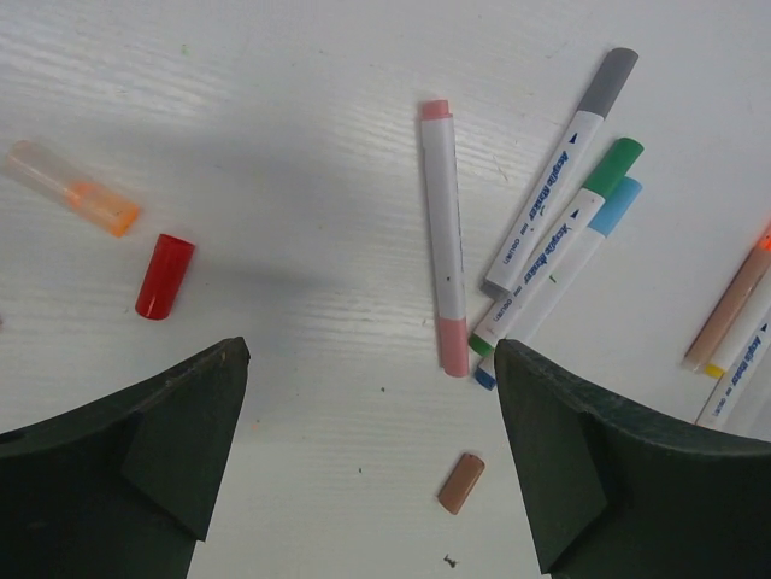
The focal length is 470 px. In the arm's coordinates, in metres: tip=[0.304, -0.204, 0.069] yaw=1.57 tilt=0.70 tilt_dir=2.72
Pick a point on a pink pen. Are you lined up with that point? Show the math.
Pink pen: pixel (443, 235)
Spot straight below the gripper: (332, 301)
Gap right in the image ≈ 0.049 m
Gap up in the image ≈ 0.027 m
Image right, in the arm's axes = (cos(yaw), sin(yaw)) = (cos(1.57), sin(1.57)) = (0.001, 1.000)
Image up, in the arm's axes = (-sin(yaw), cos(yaw)) = (-1.000, 0.001)
Move = gap right × image right + gap up × image up = 0.049 × (0.001, 1.000) + 0.027 × (-1.000, 0.001) = (-0.027, 0.049) m
Goal = tip + move = (0.304, -0.204) + (-0.027, 0.049) = (0.277, -0.155) m
Length of the move = √((-0.027)² + 0.049²) = 0.056 m
Lined up (within 0.02 m)? 0.056 ≥ 0.02, so no
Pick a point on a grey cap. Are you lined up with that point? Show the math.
Grey cap: pixel (608, 82)
Spot straight below the gripper: (332, 301)
Gap right in the image ≈ 0.124 m
Gap up in the image ≈ 0.091 m
Image right, in the arm's axes = (cos(yaw), sin(yaw)) = (cos(1.57), sin(1.57)) = (0.001, 1.000)
Image up, in the arm's axes = (-sin(yaw), cos(yaw)) = (-1.000, 0.001)
Move = gap right × image right + gap up × image up = 0.124 × (0.001, 1.000) + 0.091 × (-1.000, 0.001) = (-0.091, 0.124) m
Goal = tip + move = (0.304, -0.204) + (-0.091, 0.124) = (0.213, -0.080) m
Length of the move = √((-0.091)² + 0.124²) = 0.154 m
Lined up (within 0.02 m)? 0.154 ≥ 0.02, so no
